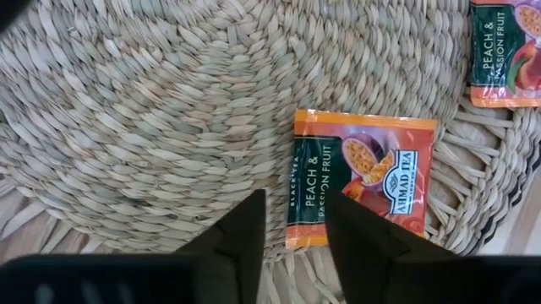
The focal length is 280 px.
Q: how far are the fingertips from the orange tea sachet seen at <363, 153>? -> About 42 millimetres.
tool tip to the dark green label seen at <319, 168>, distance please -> About 22 millimetres.
